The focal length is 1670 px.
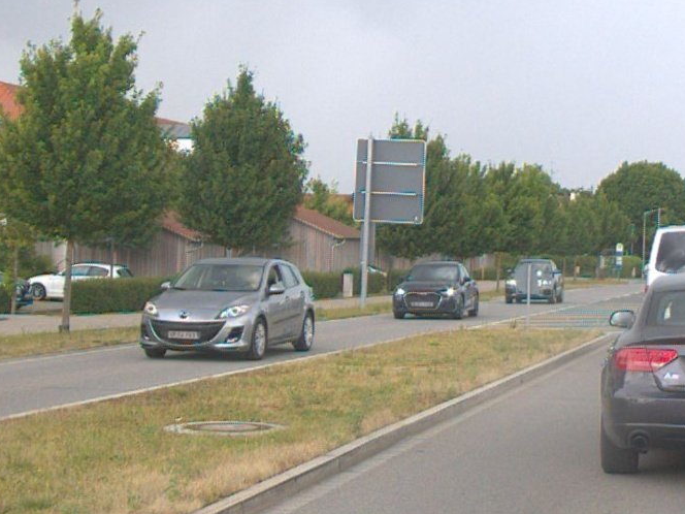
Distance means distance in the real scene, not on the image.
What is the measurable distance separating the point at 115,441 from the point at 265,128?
35.8m

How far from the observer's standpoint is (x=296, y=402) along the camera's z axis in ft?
52.9

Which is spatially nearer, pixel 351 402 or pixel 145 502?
pixel 145 502

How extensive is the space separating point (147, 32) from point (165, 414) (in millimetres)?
23924

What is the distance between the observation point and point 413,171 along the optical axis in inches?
2330

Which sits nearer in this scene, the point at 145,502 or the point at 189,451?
the point at 145,502

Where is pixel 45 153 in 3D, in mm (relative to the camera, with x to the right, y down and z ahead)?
(-6374, -2129, 36026)

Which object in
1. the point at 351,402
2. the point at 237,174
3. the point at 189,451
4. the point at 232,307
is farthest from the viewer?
the point at 237,174

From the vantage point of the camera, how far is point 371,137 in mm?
59273

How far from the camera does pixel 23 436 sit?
13.1 meters

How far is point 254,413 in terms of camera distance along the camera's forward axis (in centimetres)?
1548

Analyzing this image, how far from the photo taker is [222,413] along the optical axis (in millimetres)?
15192

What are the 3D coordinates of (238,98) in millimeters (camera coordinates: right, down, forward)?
(-3096, -4496, 49610)

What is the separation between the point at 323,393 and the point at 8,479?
22.5ft

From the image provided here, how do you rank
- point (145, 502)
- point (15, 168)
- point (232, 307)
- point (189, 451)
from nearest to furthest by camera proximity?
point (145, 502) < point (189, 451) < point (232, 307) < point (15, 168)

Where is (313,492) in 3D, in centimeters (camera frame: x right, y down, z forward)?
(-19, 145, 1080)

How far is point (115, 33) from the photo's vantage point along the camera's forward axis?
124 ft

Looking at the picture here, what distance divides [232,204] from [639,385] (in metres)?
37.4

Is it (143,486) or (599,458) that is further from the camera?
(599,458)

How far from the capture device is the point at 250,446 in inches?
484

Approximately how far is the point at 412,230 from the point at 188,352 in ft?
147

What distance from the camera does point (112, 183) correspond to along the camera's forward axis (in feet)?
120

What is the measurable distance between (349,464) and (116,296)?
42.9 meters
